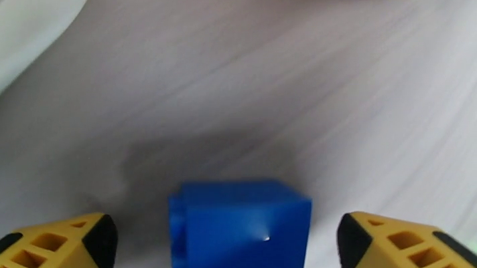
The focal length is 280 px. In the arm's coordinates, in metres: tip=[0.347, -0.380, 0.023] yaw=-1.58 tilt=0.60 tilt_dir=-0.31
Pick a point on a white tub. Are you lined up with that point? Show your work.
White tub: pixel (21, 31)
Where the gripper would land if it went straight down: (223, 239)
Error right in the picture ≈ -0.063 m
Error up in the picture ≈ 0.064 m
Picture right, in the arm's axes = (cos(yaw), sin(yaw)) = (cos(-1.58), sin(-1.58)) = (-0.009, -1.000)
Picture up, in the arm's axes = (-sin(yaw), cos(yaw)) = (1.000, -0.009)
Move = error right × picture right + error up × picture up = -0.063 × (-0.009, -1.000) + 0.064 × (1.000, -0.009) = (0.065, 0.062) m
New position = tip + move = (0.347, -0.380) + (0.065, 0.062) = (0.412, -0.318) m
Distance to move = √(0.065² + 0.062²) = 0.090 m
Lined up (within 0.02 m)? 0.090 ≥ 0.02, so no
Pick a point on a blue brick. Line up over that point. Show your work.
Blue brick: pixel (238, 234)
Where the gripper would land if it went straight down: (223, 239)
Error right in the picture ≈ -0.001 m
Error up in the picture ≈ 0.010 m
Picture right, in the arm's axes = (cos(yaw), sin(yaw)) = (cos(-1.58), sin(-1.58)) = (-0.009, -1.000)
Picture up, in the arm's axes = (-sin(yaw), cos(yaw)) = (1.000, -0.009)
Move = error right × picture right + error up × picture up = -0.001 × (-0.009, -1.000) + 0.010 × (1.000, -0.009) = (0.010, 0.001) m
New position = tip + move = (0.347, -0.380) + (0.010, 0.001) = (0.357, -0.379) m
Distance to move = √(0.010² + 0.001²) = 0.010 m
Lined up to begin with (within 0.02 m)? 0.010 < 0.02, so yes
